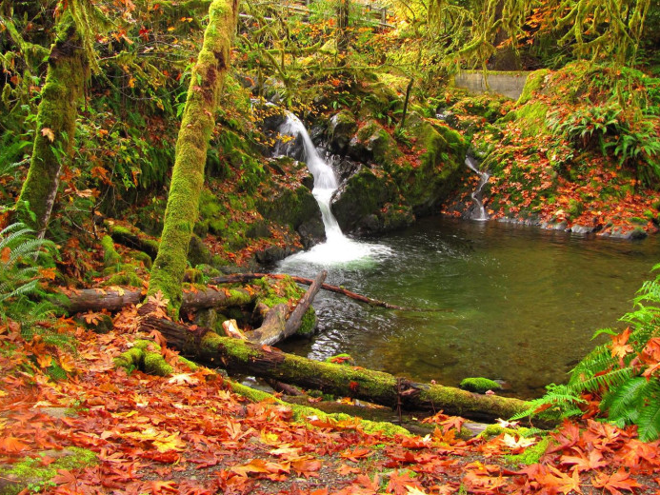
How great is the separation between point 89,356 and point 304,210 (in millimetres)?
9111

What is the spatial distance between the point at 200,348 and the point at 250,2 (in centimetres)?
602

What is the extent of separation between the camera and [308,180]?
527 inches

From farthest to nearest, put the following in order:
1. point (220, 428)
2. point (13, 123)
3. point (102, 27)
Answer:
1. point (13, 123)
2. point (102, 27)
3. point (220, 428)

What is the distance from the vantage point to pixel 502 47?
2117cm

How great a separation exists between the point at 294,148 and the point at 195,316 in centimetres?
1051

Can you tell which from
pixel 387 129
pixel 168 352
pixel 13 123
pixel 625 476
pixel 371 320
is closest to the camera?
pixel 625 476

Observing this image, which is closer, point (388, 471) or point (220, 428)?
point (388, 471)

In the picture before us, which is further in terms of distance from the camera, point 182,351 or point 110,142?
point 110,142

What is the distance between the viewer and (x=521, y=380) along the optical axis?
224 inches

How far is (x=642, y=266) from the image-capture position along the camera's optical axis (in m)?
10.4

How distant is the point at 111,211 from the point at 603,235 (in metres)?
13.6

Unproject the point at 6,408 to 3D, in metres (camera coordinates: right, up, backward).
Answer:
(-1.65, -0.82, -2.23)

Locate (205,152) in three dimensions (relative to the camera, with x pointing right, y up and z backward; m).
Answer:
(-1.60, 1.21, -5.59)

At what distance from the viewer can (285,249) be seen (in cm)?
1126

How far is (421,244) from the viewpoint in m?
13.2

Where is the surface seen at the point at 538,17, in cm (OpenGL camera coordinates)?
(881, 972, -1848)

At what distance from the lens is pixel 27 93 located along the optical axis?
564 cm

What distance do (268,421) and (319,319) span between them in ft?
15.6

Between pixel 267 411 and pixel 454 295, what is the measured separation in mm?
6578

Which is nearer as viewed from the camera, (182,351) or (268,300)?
(182,351)

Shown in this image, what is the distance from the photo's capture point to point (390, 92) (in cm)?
1852

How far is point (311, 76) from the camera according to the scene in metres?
14.5
